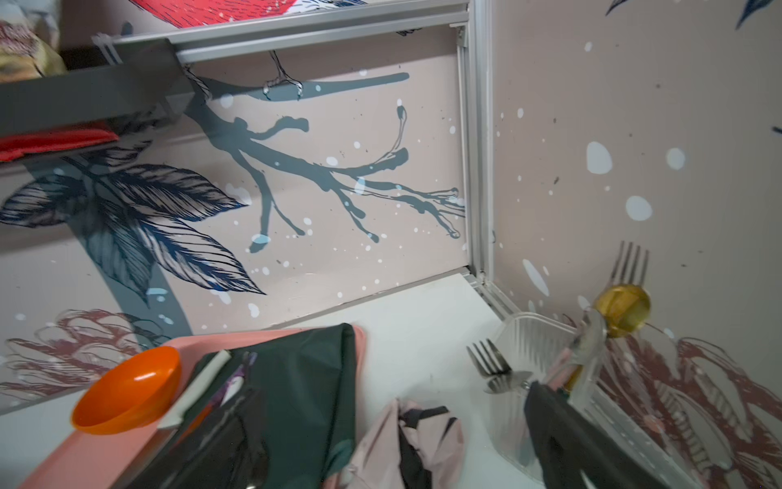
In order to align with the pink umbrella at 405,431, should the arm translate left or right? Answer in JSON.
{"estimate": "right"}
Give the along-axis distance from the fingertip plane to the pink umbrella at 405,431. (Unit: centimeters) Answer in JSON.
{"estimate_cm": 9.1}
